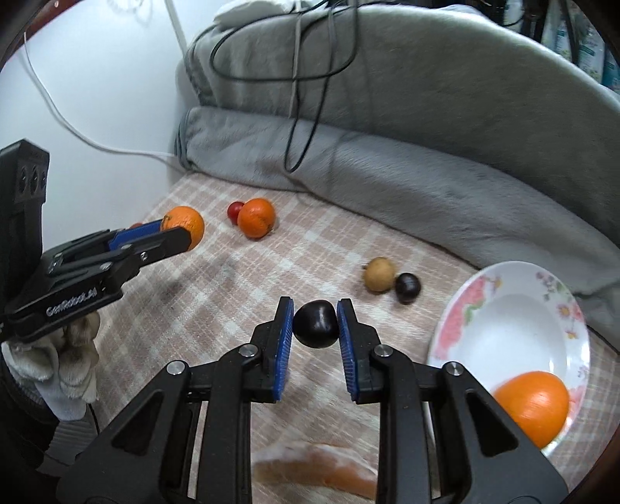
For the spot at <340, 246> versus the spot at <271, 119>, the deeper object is the spot at <271, 119>.
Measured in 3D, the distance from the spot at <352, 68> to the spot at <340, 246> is 7 inches.
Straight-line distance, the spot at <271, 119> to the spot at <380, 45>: 7 inches.
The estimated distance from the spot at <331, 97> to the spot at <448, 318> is 9 inches.
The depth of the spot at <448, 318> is 5 inches.
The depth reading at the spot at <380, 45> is 6 inches.
